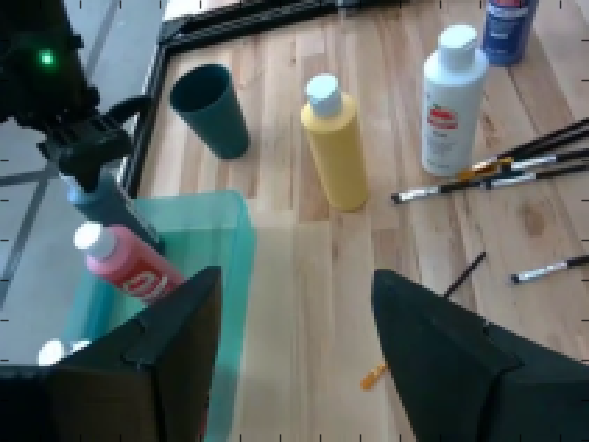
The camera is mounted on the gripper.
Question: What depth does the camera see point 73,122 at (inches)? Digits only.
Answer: 11.8

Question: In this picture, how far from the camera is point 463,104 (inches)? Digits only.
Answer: 13.8

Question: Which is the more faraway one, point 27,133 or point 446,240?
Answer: point 27,133

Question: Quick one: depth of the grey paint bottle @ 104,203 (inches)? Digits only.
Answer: 15.2

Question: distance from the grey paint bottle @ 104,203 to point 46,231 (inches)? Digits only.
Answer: 66.7

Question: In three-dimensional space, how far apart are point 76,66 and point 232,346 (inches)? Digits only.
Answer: 11.2

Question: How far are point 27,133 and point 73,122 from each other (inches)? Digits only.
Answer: 95.1

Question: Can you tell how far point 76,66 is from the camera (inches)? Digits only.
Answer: 11.7

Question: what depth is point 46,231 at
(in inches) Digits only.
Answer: 69.6

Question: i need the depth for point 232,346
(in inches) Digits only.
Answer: 15.4

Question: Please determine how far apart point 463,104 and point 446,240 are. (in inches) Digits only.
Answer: 5.3

